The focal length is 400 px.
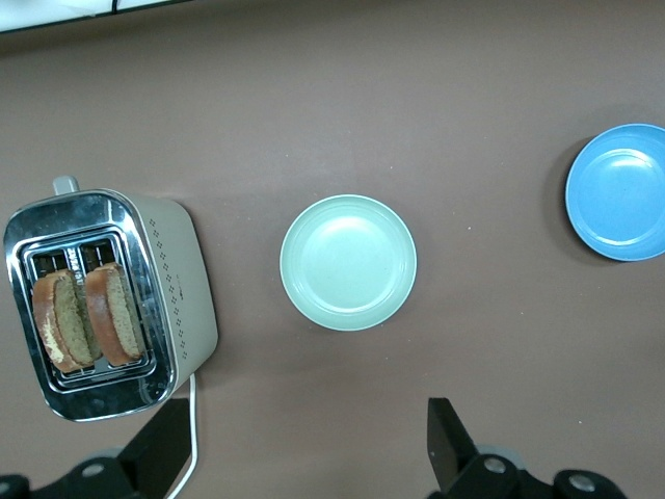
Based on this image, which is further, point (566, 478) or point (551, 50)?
point (551, 50)

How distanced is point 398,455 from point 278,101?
0.574 meters

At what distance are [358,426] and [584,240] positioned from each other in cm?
44.0

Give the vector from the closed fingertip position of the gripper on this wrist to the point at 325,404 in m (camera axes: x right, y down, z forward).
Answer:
(-0.005, 0.172, 0.460)

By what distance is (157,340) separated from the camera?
1.423ft

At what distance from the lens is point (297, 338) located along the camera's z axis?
2.023ft

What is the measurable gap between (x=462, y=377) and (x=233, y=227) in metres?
0.421

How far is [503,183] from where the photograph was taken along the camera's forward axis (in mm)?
601

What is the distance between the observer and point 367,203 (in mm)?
583

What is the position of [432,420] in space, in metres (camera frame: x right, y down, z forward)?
(0.034, 0.058, 0.140)

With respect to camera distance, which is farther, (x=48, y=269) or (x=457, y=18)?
(x=457, y=18)

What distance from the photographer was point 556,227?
23.83 inches

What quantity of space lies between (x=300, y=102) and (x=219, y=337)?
37.4 centimetres

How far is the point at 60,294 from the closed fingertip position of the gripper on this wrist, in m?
0.359

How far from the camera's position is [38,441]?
628 millimetres

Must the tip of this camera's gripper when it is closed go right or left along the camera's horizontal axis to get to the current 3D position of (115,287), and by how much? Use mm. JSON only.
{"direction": "left", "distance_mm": 215}

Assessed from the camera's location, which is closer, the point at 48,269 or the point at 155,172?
the point at 48,269

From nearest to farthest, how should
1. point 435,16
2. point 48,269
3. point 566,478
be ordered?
point 566,478 → point 48,269 → point 435,16

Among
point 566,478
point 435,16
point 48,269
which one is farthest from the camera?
point 435,16

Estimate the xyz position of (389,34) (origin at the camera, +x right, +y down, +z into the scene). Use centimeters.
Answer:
(7.8, -32.1, 58.6)

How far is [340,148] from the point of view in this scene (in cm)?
59.7

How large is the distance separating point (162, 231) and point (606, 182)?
625 millimetres

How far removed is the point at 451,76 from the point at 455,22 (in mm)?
78

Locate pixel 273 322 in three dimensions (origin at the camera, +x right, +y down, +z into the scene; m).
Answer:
(-0.095, 0.105, 0.615)

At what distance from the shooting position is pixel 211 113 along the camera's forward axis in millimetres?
593

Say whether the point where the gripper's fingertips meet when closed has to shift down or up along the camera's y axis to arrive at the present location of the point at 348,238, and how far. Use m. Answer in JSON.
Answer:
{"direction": "up", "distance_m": 0.085}

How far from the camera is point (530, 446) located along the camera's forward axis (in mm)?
629
